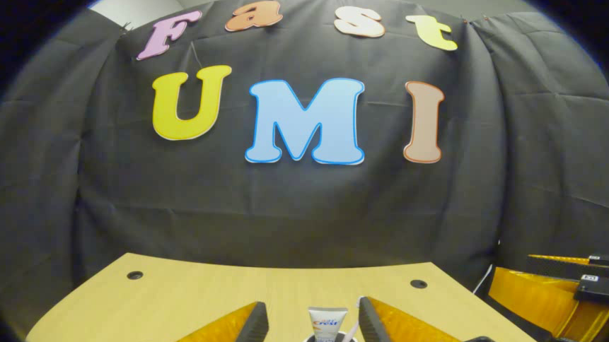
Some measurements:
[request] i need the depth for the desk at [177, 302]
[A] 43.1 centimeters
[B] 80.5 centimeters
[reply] A
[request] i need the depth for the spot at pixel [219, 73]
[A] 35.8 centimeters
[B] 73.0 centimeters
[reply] B
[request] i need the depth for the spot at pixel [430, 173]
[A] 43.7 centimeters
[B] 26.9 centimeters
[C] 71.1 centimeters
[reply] C
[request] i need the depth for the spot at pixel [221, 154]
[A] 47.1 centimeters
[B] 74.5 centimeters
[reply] B
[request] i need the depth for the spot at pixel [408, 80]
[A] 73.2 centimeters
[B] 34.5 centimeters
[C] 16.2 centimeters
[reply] A
